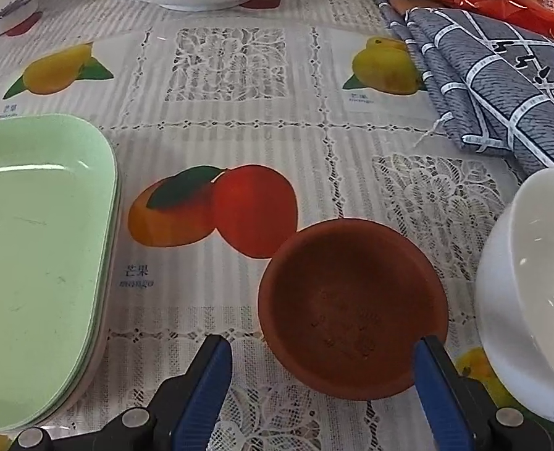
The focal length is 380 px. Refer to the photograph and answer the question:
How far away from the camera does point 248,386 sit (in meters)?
0.14

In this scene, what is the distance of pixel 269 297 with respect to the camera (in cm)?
13.3

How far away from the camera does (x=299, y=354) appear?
0.13 metres

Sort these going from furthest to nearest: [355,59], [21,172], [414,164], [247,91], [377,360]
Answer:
[355,59] > [247,91] > [414,164] > [21,172] > [377,360]

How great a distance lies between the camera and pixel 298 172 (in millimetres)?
199

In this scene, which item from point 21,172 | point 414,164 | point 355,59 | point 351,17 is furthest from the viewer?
point 351,17

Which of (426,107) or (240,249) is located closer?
(240,249)

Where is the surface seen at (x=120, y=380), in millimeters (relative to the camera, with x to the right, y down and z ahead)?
(-67, 62, 139)

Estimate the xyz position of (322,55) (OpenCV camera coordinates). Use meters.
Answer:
(0.030, -0.123, 0.255)

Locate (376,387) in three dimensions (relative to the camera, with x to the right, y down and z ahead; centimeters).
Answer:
(3.3, 5.5, 11.7)

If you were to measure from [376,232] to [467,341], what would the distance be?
72mm

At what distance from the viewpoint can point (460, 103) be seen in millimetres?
207

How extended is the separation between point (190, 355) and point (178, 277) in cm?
3.6

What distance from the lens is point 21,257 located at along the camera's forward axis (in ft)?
0.49

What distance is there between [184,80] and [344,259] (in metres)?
0.16

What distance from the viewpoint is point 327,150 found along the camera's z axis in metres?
0.21

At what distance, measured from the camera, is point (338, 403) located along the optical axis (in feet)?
0.46

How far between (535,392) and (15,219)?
0.784 ft

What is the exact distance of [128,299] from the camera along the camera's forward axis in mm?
158

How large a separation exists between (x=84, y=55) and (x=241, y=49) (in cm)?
11.8

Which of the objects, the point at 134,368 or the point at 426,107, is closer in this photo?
the point at 134,368

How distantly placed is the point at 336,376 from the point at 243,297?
0.06 metres

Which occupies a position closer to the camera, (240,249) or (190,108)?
(240,249)
